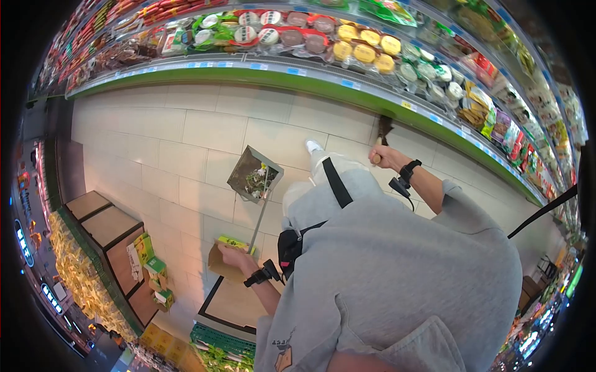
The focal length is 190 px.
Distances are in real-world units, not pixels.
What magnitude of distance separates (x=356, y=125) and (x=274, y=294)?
119.6cm

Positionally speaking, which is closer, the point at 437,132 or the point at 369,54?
the point at 369,54

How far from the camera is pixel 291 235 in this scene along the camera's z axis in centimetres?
49.8

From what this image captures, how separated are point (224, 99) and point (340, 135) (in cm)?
94.9

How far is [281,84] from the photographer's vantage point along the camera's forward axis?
3.763ft

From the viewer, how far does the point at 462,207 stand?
0.216 metres

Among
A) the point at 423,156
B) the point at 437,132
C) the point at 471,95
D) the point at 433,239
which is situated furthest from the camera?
the point at 423,156

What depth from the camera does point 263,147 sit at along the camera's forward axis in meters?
1.401

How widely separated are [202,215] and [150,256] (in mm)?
1291

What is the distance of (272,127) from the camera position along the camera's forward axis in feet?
4.421

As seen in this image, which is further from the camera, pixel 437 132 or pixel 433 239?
pixel 437 132

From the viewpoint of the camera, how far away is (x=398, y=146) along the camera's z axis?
1.307m

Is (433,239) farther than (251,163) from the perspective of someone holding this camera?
No

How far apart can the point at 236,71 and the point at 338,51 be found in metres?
0.813

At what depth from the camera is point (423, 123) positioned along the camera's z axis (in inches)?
43.04

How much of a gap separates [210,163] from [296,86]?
0.921 meters

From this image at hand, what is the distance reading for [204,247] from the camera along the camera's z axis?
174.3 cm

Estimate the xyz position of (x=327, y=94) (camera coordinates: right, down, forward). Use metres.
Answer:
(0.166, -0.617, 1.151)

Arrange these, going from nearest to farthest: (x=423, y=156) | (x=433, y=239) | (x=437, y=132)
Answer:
(x=433, y=239)
(x=437, y=132)
(x=423, y=156)

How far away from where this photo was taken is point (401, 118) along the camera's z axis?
1164 millimetres

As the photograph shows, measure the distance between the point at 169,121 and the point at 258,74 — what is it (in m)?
1.034

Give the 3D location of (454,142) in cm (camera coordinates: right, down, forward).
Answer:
(111.8, -34.0, 104.7)

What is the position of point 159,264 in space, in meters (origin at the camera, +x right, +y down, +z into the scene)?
(-1.814, 0.960, 1.778)
